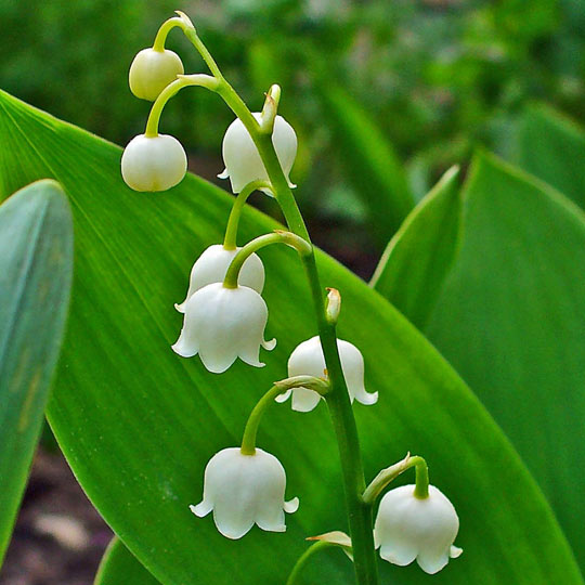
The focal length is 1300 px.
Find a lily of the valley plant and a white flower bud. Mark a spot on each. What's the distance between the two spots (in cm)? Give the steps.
Lily of the valley plant: pixel (243, 337), depth ≈ 10.6 cm
White flower bud: pixel (245, 493), depth ≈ 10.9 cm
Offset across the image ≈ 1.3 cm
Depth offset = 10.9 - 10.6 = 0.3 cm
Straight-line distance = sqrt(offset across the image^2 + depth offset^2) = sqrt(1.3^2 + 0.3^2) = 1.3 cm
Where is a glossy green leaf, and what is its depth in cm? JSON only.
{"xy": [421, 252], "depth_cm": 15.3}
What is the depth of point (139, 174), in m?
0.107
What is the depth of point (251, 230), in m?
0.129
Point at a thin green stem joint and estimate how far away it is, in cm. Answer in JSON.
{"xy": [270, 399], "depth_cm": 10.7}
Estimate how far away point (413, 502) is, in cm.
11.1
